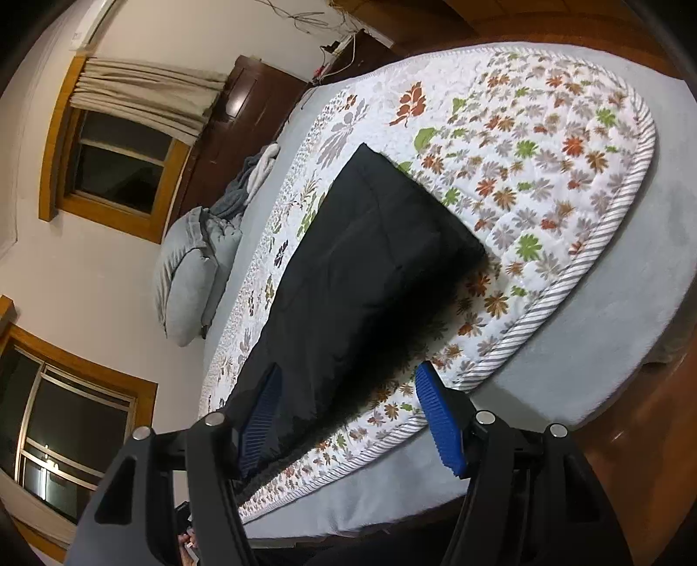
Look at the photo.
**Question:** So which is further, the spot at (530, 180) or the spot at (459, 156)?
**Answer:** The spot at (459, 156)

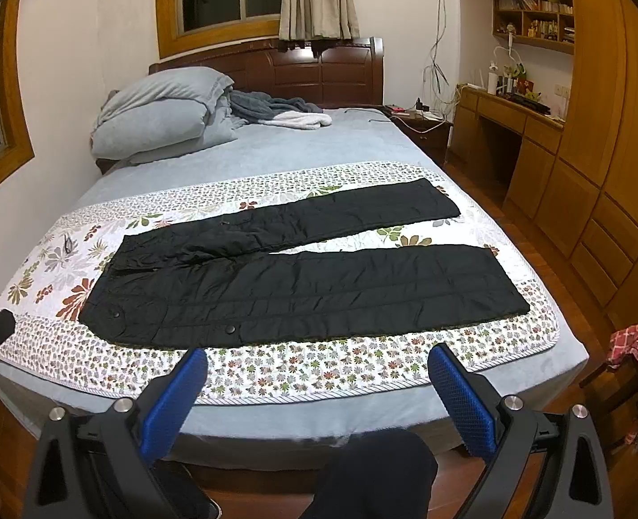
**Question:** So which is further, the spot at (424, 398) or the spot at (479, 238)?
**Answer:** The spot at (479, 238)

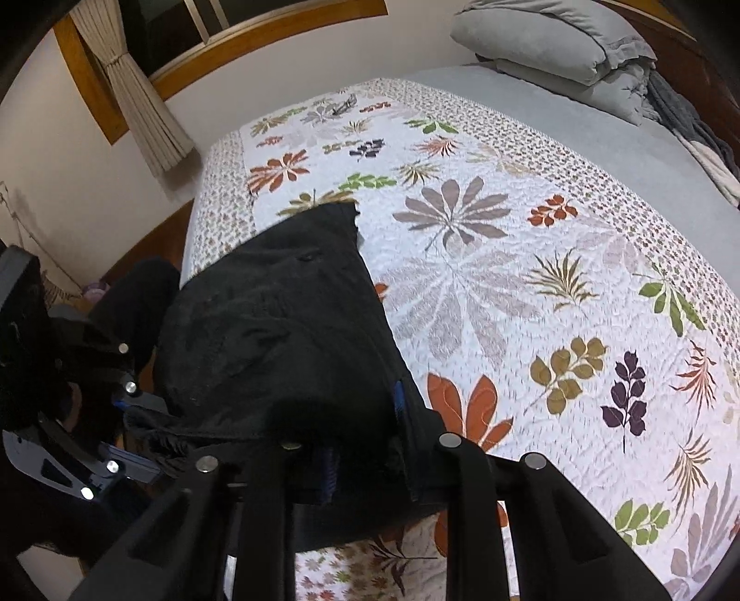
**Question:** So which is further, the spot at (215, 125) or the spot at (477, 223)?
**Answer:** The spot at (215, 125)

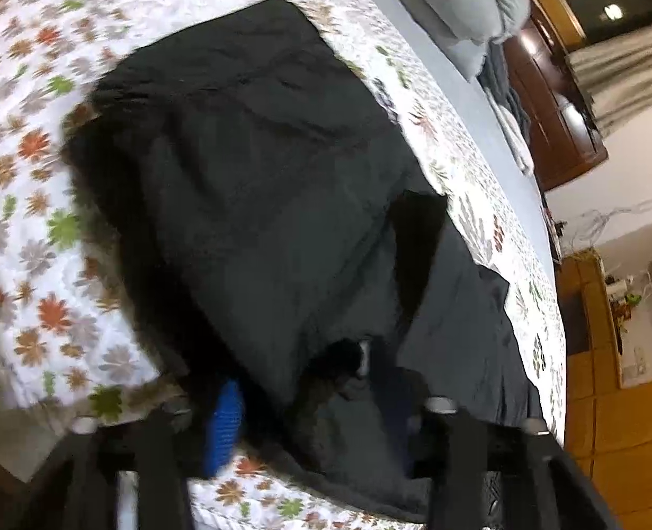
**Question:** So which is further, the spot at (149, 70) or the spot at (457, 102)?
**Answer:** The spot at (457, 102)

